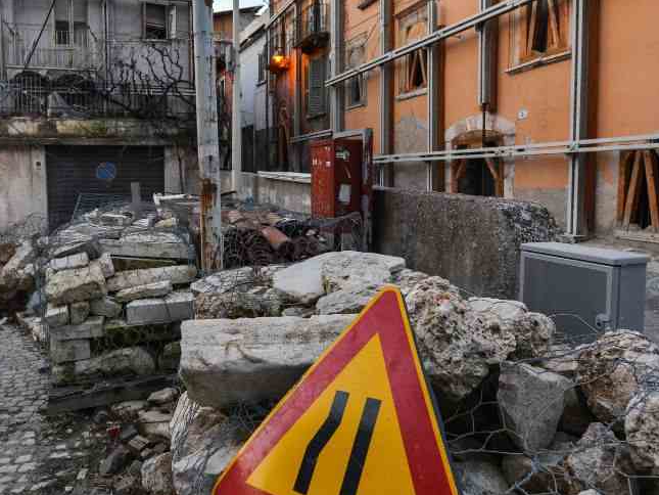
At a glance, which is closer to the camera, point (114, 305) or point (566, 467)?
point (566, 467)

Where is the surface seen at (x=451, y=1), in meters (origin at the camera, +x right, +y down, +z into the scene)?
(2.57, -5.34, 11.62)

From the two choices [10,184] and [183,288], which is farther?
[10,184]

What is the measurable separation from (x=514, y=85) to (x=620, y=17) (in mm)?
2182

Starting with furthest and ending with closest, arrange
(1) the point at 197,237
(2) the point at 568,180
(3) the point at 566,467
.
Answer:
(2) the point at 568,180 > (1) the point at 197,237 > (3) the point at 566,467

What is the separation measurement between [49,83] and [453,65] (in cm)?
1176

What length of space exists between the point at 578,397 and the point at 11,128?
1441 centimetres

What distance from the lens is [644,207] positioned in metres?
8.23

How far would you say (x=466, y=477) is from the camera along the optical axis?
2179 millimetres

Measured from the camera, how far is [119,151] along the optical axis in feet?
47.6

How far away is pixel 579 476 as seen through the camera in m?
1.99

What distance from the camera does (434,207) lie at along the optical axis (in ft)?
17.4

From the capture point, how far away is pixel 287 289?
3.60m

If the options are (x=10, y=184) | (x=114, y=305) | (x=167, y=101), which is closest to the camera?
(x=114, y=305)

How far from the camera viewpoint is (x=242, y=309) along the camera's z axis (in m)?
3.43

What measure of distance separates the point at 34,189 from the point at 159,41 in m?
7.83

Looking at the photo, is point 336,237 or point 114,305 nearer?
point 114,305

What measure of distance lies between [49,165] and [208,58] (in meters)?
10.5

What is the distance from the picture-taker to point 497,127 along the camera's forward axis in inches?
415

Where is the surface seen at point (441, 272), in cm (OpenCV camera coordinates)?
(100, 22, 508)

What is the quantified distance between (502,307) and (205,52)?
145 inches

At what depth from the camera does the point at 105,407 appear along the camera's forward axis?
4.36m

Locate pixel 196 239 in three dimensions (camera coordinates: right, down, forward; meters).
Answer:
(-1.52, -0.09, 5.89)
